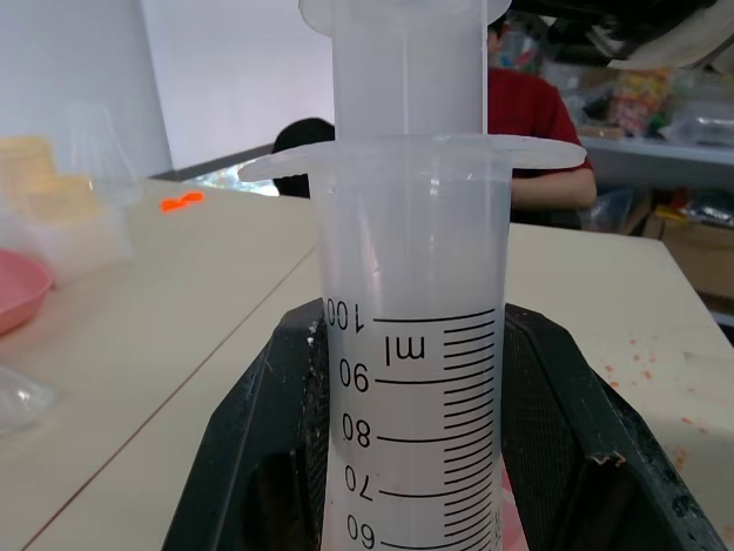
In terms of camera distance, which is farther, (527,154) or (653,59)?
(653,59)

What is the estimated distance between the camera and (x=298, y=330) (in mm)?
81

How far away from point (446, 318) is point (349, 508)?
0.141ft

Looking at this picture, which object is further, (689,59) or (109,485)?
(109,485)

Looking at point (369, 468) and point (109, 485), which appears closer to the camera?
point (369, 468)

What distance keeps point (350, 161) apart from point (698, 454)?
320 mm

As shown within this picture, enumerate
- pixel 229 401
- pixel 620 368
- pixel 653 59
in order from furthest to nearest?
pixel 620 368 > pixel 653 59 > pixel 229 401

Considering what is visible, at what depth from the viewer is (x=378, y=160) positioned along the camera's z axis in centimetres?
7.5

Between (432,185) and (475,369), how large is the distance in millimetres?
32

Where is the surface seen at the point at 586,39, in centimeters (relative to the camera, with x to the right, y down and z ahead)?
(7.2, -7.7, 15.0)

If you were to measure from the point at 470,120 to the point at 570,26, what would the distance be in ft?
0.32

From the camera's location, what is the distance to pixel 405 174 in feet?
0.24

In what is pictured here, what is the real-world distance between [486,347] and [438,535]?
1.45 inches

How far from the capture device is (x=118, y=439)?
0.27 metres

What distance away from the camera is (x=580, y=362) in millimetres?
72

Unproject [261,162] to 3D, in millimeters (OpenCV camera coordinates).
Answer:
(-19, -21, 84)

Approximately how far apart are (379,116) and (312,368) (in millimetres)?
45

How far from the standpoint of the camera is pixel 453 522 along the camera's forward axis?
0.280 ft

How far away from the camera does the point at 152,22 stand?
2.740 ft

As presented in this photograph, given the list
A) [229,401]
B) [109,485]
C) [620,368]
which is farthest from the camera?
[620,368]

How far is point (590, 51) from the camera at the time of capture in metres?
0.15

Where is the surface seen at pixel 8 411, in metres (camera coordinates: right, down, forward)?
(-0.222, 0.085, 0.281)

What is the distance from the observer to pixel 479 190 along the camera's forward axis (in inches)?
3.06
